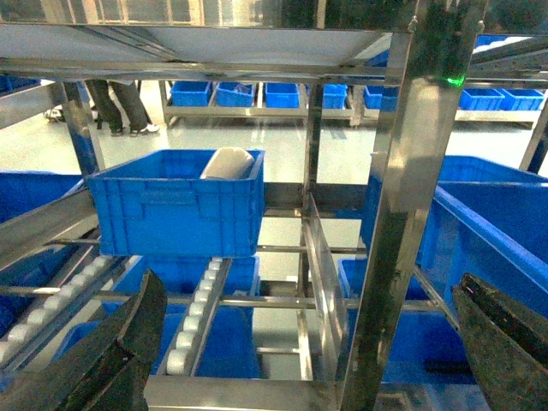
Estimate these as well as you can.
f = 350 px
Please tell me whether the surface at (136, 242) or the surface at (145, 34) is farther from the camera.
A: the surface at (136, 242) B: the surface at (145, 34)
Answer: A
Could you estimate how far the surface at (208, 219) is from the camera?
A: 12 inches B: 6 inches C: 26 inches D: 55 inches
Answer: C
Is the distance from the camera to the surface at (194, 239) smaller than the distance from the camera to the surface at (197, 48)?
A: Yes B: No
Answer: B
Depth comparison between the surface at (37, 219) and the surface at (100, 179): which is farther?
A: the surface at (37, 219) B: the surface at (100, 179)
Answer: A
